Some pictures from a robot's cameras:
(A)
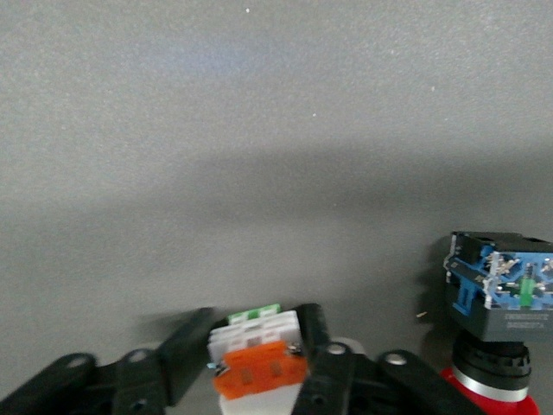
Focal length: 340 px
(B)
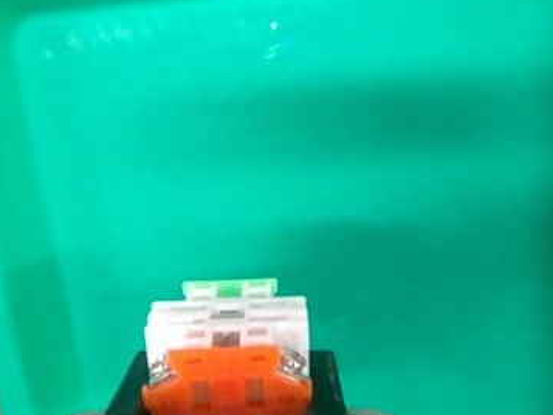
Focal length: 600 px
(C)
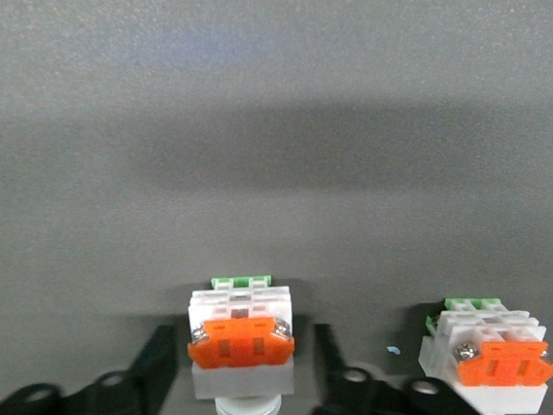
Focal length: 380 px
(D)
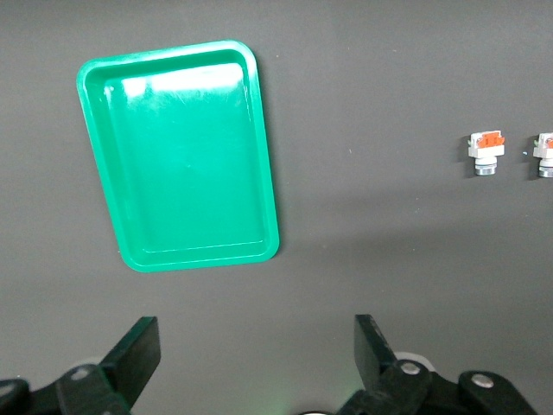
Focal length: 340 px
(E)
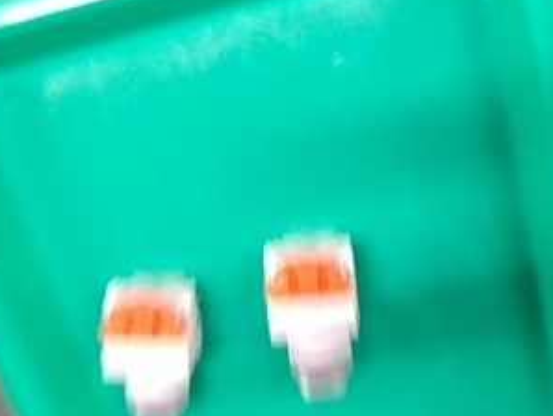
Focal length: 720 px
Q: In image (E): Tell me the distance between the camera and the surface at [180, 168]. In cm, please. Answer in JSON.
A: {"value_cm": 32.6}
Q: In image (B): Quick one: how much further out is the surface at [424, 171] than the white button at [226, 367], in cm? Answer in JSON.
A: {"value_cm": 11.6}
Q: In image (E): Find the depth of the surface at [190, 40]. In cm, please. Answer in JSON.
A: {"value_cm": 31.3}
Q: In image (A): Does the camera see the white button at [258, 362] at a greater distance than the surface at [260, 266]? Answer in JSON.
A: {"value": false}
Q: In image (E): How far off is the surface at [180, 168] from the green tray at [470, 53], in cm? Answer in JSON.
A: {"value_cm": 13.3}
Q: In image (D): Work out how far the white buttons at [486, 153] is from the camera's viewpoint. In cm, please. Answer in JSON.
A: {"value_cm": 47.9}
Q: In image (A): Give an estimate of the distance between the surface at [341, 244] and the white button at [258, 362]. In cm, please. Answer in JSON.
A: {"value_cm": 6.1}
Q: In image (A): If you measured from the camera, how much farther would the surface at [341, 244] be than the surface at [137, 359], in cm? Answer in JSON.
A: {"value_cm": 3.8}
